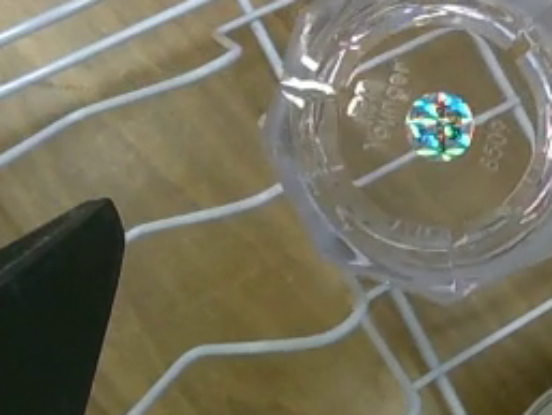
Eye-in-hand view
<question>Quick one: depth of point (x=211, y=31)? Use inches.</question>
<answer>About 11.1 in.</answer>
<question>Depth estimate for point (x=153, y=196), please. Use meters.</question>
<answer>I'd estimate 0.278 m.</answer>
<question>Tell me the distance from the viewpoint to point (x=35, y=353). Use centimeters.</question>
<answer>It's about 12.3 cm away.</answer>
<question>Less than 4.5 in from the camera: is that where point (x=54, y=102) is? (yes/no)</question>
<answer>no</answer>
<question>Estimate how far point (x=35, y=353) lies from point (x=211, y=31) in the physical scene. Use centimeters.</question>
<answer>Somewhere around 17.7 cm.</answer>
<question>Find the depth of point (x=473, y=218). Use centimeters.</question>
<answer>About 15.9 cm from the camera.</answer>
